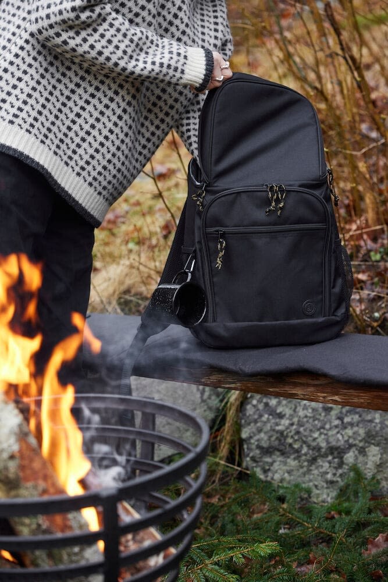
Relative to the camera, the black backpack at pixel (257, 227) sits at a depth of 1.62 m.
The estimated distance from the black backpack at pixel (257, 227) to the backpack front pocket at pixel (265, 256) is 0.05 m.
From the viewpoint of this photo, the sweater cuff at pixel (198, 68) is 1.60 m away.
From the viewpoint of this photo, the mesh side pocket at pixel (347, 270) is 1.71 m away.
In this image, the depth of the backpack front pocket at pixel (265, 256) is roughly 1.62 m.
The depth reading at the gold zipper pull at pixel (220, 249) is 1.63 m.
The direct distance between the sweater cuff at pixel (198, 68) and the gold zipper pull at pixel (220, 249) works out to 0.31 m.
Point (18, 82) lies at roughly 1.53 m from the camera.
